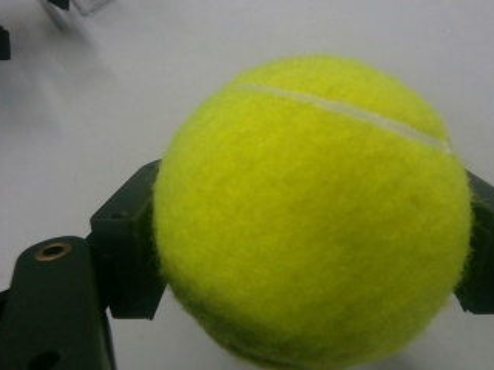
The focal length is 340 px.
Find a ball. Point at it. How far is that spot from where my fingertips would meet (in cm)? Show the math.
Where the fingertips would meet: pixel (298, 210), depth ≈ 11.2 cm
Ball: pixel (309, 208), depth ≈ 5.5 cm
Ahead = object depth - fingertip depth = 5.5 - 11.2 = -5.7 cm
Right of the fingertips ≈ -0.3 cm
Down from the fingertips ≈ -0.4 cm
Distance = √(ahead² + right² + down²) = √((-5.7)² + (-0.3)² + (-0.4)²) = 5.7 cm
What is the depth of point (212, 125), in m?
0.062
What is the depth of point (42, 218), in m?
0.202
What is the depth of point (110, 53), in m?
0.262
